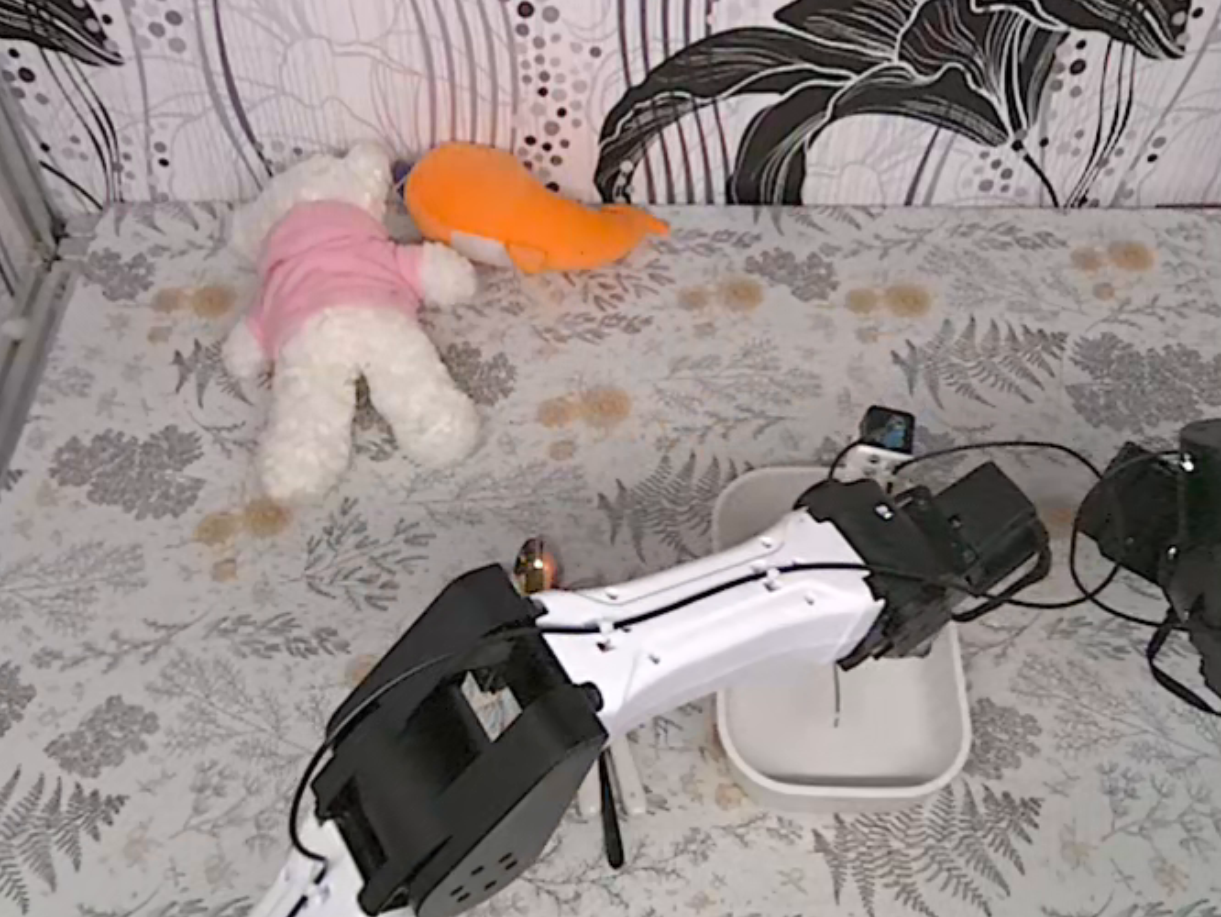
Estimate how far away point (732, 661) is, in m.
0.604
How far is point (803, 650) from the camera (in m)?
0.617
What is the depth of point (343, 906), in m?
0.571
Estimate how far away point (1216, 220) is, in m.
1.244
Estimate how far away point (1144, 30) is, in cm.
113.3
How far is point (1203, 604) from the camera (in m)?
0.706
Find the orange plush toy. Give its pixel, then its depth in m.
(475, 195), 1.169 m
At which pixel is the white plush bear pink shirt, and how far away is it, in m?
(336, 305), 1.047 m
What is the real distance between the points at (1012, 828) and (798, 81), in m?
0.628
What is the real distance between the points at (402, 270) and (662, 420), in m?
0.246
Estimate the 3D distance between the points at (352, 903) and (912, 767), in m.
0.476
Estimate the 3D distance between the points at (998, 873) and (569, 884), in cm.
27.6
